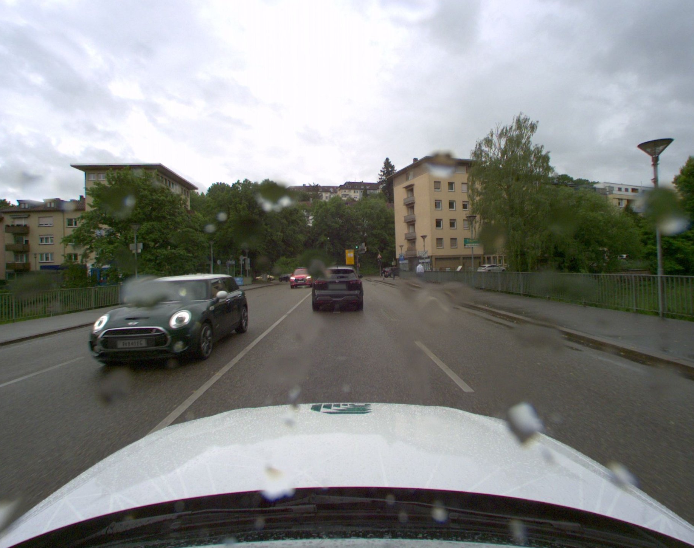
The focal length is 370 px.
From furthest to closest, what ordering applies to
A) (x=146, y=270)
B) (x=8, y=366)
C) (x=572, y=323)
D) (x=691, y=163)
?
(x=691, y=163), (x=146, y=270), (x=572, y=323), (x=8, y=366)

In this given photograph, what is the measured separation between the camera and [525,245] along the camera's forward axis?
40386 mm

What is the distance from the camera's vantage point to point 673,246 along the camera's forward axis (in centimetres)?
5501

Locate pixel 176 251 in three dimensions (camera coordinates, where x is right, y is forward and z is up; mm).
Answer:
(-18808, 39557, 2475)

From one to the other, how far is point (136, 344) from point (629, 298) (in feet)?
39.1

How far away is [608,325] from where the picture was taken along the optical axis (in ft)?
26.9

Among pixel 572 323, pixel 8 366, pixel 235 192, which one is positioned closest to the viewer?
pixel 8 366

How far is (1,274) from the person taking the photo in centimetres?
5638

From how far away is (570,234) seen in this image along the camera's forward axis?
139ft

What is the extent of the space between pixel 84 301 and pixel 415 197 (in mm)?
49973

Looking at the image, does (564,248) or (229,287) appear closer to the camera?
(229,287)

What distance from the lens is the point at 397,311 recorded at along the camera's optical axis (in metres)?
12.3

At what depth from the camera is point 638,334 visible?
23.5 feet

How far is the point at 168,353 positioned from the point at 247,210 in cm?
5013

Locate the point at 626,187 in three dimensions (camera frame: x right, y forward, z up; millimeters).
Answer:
(56276, 75584, 17382)

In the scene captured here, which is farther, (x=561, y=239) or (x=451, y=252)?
(x=451, y=252)

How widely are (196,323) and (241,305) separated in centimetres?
244

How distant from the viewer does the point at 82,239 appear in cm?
3912

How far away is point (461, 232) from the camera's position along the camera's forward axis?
187 ft

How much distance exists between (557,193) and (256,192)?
39924 mm

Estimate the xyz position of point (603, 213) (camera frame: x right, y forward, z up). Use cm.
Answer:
(3142, 4608, 745)

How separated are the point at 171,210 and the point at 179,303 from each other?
40.0m

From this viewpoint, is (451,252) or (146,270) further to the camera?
(451,252)
